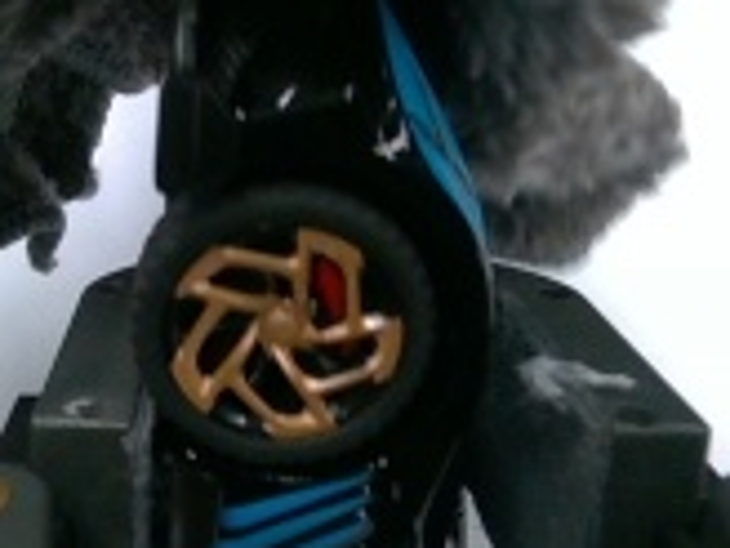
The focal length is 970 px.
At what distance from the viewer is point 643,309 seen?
0.259 m

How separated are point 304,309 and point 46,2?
0.109 feet

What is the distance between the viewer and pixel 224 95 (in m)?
0.075

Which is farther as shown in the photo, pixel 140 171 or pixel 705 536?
pixel 140 171

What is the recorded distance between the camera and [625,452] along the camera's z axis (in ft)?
0.233

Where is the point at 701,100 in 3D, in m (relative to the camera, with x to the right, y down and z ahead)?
(0.106, -0.056, 0.327)

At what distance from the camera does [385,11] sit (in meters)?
0.078

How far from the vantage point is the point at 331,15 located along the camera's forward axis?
0.253ft

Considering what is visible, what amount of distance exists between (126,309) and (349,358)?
0.021 metres

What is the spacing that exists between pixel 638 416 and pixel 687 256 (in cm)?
21.3

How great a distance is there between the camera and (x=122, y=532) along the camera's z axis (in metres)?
0.070

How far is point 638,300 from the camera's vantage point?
26.0cm

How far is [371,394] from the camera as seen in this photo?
0.079 meters

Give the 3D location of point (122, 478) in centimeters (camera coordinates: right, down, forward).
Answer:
(-1.8, 1.5, 6.9)

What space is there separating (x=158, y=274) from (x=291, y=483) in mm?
21

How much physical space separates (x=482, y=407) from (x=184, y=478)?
0.028m

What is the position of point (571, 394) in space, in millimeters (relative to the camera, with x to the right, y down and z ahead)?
(15, 9, 76)

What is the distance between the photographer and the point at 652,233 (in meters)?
0.279

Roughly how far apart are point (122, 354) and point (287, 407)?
0.014 meters
